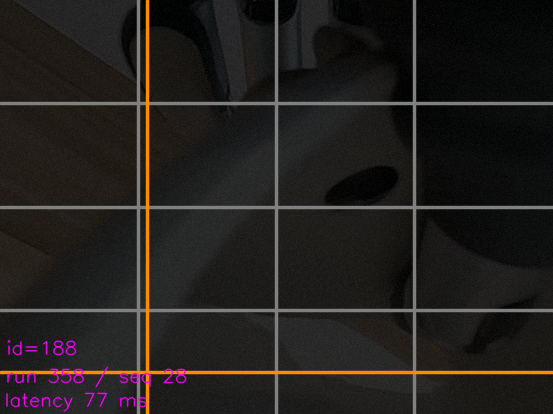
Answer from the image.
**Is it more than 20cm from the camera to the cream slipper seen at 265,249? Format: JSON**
{"estimate": false}

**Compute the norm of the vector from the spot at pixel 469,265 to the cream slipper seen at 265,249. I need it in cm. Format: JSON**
{"estimate_cm": 4}

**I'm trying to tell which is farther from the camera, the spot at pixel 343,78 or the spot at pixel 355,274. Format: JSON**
{"estimate": "spot at pixel 355,274"}

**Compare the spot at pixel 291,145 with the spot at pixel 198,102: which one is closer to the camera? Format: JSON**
{"estimate": "spot at pixel 291,145"}

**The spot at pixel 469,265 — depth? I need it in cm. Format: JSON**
{"estimate_cm": 8}

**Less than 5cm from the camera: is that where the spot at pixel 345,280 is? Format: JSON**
{"estimate": false}

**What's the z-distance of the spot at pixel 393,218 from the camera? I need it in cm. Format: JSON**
{"estimate_cm": 8}

